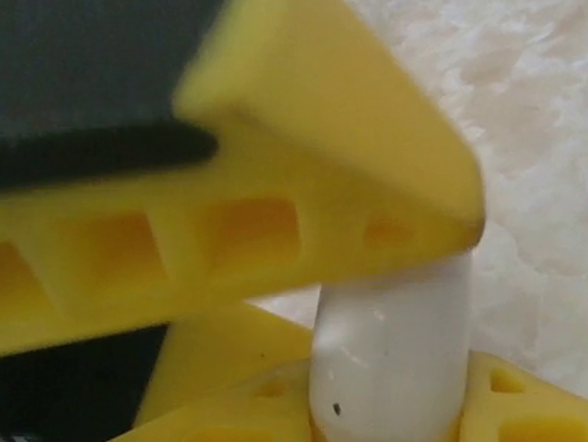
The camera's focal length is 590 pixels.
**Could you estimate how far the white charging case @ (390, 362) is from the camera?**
Approx. 6.8 centimetres

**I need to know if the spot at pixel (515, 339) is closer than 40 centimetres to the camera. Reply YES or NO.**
YES

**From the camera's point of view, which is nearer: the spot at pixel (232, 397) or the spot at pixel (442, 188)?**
The spot at pixel (442, 188)

